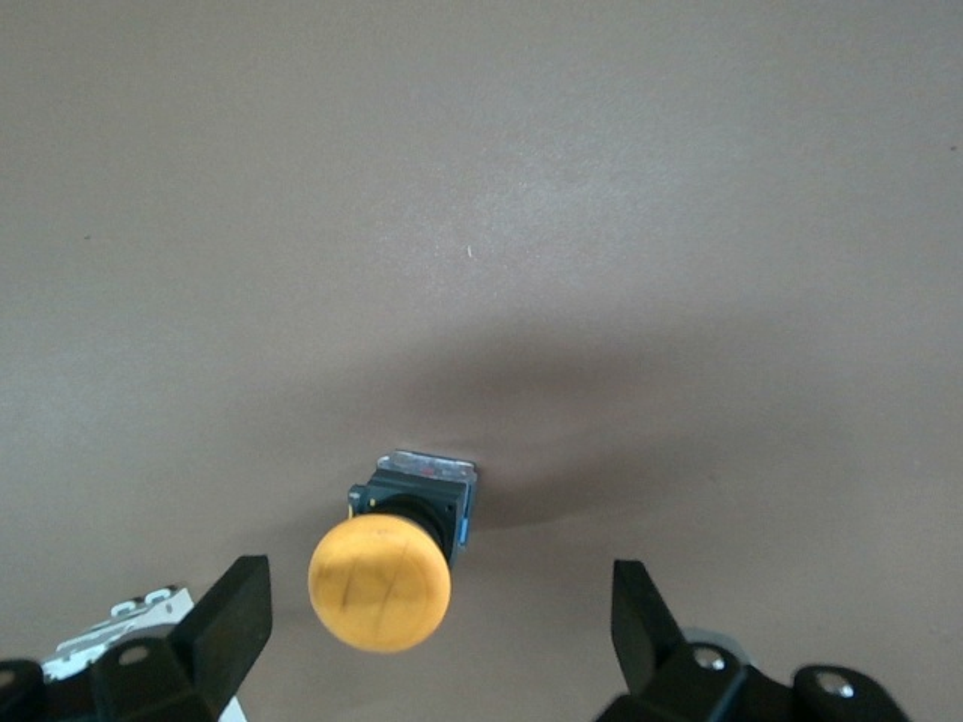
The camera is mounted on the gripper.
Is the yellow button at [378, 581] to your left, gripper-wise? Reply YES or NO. YES.
